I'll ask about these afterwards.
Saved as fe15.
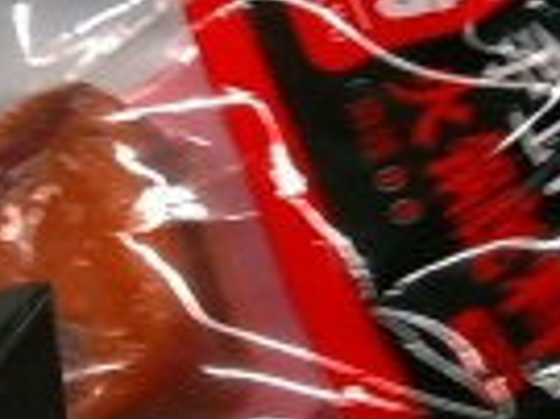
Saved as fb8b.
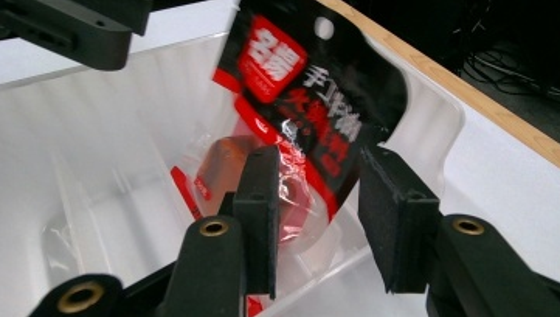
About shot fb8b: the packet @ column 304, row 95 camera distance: 152 millimeters
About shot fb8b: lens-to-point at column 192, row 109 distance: 229 millimeters
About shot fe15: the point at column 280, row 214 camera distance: 118 millimeters
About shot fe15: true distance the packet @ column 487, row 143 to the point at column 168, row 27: 57 millimeters
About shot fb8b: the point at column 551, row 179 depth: 271 millimeters
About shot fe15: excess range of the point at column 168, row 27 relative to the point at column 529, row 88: 31 millimeters
